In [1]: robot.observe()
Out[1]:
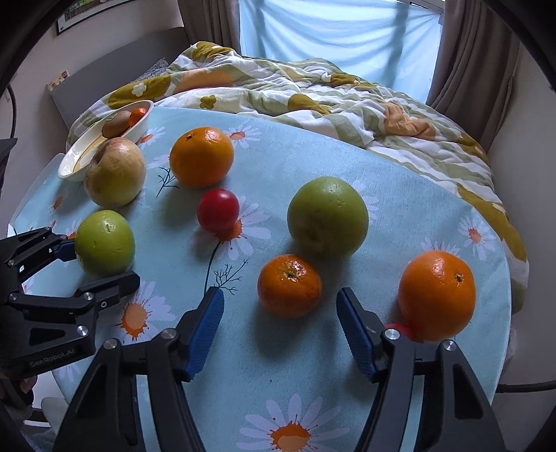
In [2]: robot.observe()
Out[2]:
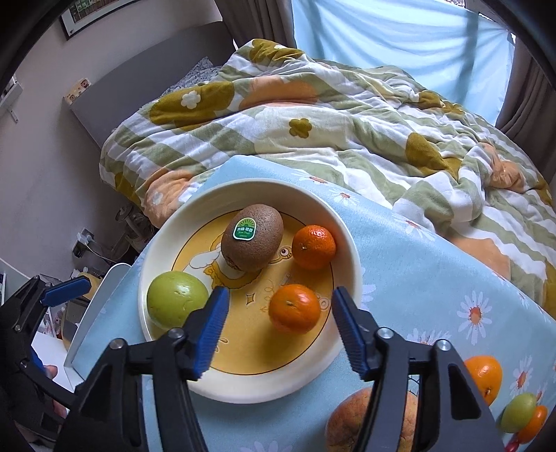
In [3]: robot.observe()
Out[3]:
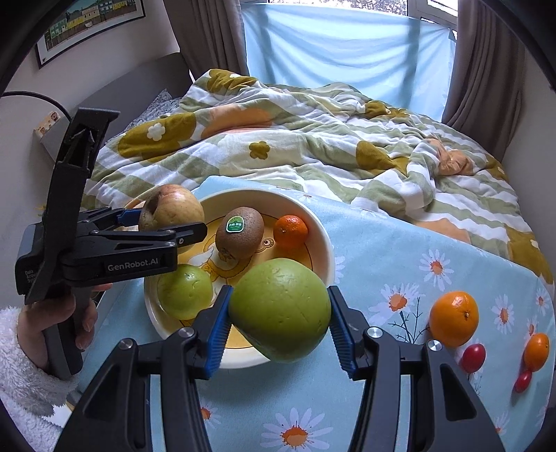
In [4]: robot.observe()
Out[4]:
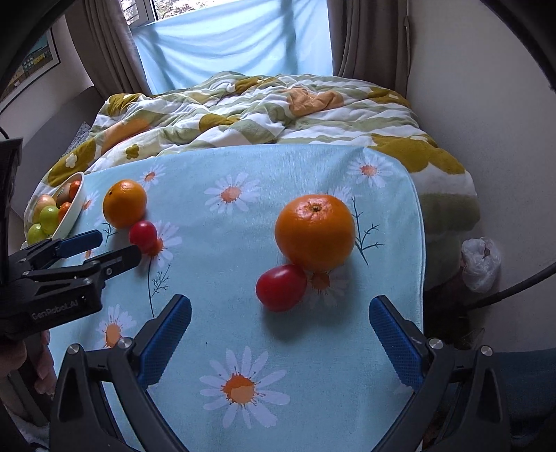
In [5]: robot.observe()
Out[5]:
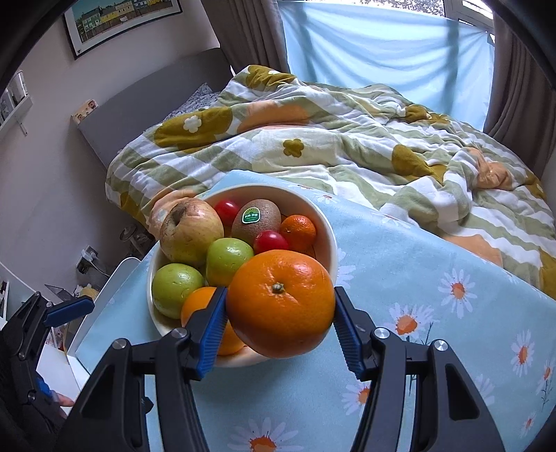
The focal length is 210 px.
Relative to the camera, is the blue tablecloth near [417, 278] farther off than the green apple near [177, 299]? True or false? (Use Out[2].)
True.
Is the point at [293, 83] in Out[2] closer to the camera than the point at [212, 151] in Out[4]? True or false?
False.
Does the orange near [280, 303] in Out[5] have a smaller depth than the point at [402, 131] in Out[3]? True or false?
True.
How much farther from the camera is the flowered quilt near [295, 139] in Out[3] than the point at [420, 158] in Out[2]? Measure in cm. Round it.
18 cm.
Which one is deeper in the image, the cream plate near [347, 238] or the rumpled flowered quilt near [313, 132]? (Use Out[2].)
The rumpled flowered quilt.
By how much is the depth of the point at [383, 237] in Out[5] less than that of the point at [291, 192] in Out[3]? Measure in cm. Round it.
9 cm.
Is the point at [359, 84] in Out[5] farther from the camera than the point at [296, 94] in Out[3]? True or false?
True.
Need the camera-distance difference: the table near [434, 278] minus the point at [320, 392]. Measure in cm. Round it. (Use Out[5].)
Around 3 cm.
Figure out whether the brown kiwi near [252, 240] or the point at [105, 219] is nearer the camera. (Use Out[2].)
The brown kiwi near [252, 240].
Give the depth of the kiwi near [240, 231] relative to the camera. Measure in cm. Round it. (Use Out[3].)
Around 21 cm.
